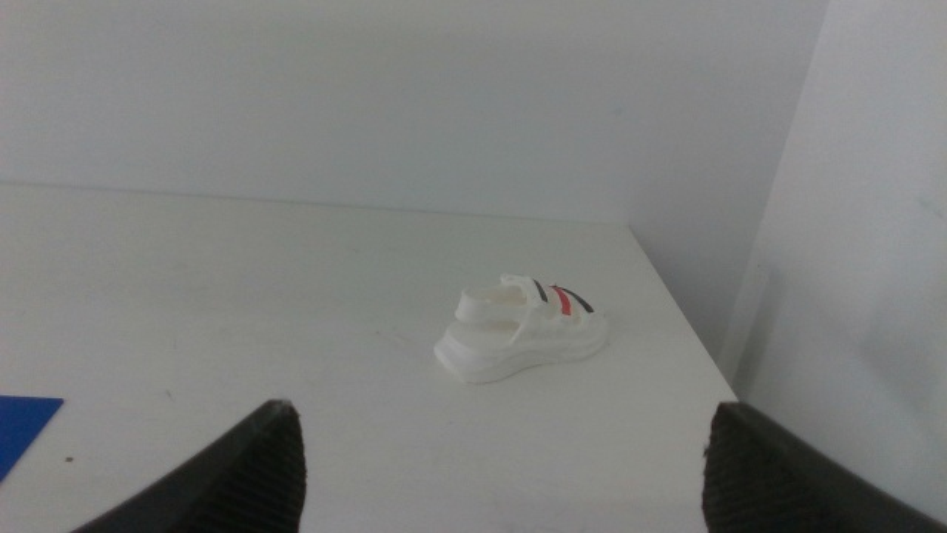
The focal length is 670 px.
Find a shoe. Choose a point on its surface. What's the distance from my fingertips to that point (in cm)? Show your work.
Where the fingertips would meet: pixel (505, 450), depth: about 11.9 cm
Shoe: pixel (521, 330), depth: about 40.8 cm
Forward = object depth - fingertip depth = 40.8 - 11.9 = 28.9 cm
Right of the fingertips: about 2.8 cm
Down from the fingertips: about 0.5 cm
Distance = sqrt(forward^2 + right^2 + down^2) = sqrt(28.9^2 + 2.8^2 + 0.5^2) = 29.0 cm
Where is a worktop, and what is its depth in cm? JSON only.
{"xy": [221, 311], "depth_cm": 45.2}
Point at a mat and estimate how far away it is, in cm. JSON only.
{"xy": [22, 422], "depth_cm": 33.9}
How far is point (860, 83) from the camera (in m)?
0.536
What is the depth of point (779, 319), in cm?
63.3
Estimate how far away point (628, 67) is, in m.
0.605
